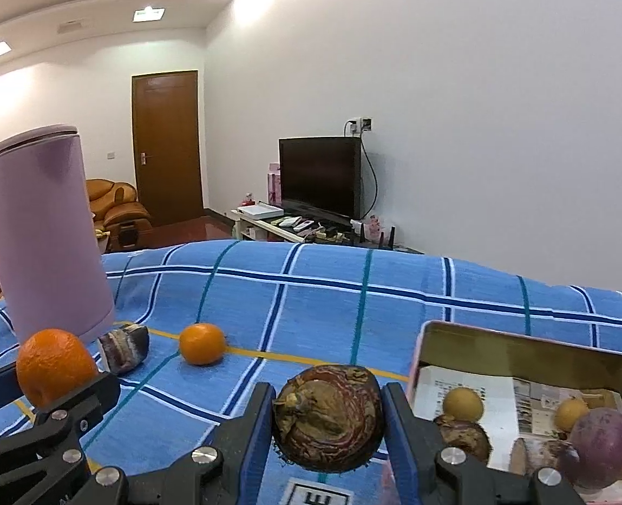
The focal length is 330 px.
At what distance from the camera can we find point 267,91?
8.567ft

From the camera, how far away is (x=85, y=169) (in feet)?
11.257

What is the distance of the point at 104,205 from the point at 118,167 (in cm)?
81.1

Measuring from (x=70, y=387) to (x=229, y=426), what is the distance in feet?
0.299

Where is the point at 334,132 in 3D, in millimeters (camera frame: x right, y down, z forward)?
(139, -767, 2011)

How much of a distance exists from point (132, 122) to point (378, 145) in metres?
3.481

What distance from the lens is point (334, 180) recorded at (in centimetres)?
184.7

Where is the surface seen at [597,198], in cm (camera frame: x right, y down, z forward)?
(99.9, -24.6, 84.3)

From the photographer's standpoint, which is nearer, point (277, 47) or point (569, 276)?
point (569, 276)

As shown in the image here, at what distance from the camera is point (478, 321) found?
0.264 metres

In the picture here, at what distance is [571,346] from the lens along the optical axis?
0.641 ft

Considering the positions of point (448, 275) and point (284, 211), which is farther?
point (284, 211)

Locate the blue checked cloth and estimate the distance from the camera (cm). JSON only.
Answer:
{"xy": [268, 302], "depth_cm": 31.2}

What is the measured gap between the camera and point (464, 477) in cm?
5.8

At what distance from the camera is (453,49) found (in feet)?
3.969

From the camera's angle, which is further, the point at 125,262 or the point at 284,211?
the point at 284,211

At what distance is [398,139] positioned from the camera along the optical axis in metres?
1.604

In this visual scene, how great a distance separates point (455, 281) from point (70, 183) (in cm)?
39.4
